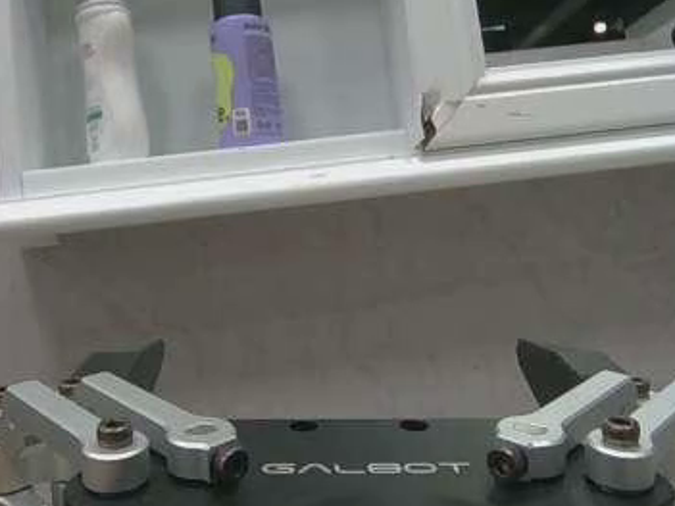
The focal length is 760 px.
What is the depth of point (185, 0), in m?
0.609
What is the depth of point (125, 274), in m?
0.581
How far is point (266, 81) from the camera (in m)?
0.518
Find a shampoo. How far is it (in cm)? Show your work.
Location: (245, 66)
Endpoints: (214, 65), (273, 59)
Span in pixels = sqrt((273 - 214)^2 + (65 - 59)^2) = 59 px
True span ≈ 4.1 cm
Depth = focal length * true span / span in pixels = 760 * 4.1 / 59 = 52.8 cm
